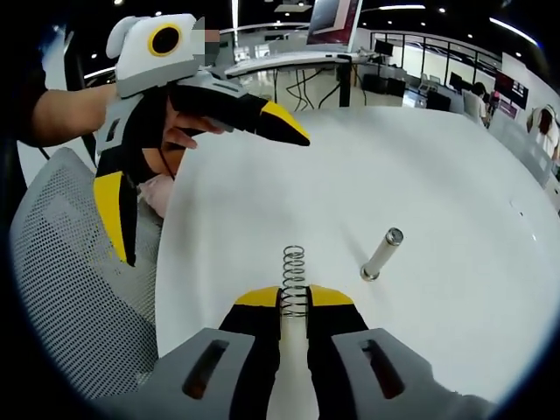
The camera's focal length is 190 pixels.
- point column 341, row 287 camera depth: 13.4 centimeters
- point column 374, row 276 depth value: 13.5 centimeters
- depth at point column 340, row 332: 6.0 centimeters
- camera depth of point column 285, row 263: 15.3 centimeters
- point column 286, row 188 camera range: 21.9 centimeters
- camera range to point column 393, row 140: 29.8 centimeters
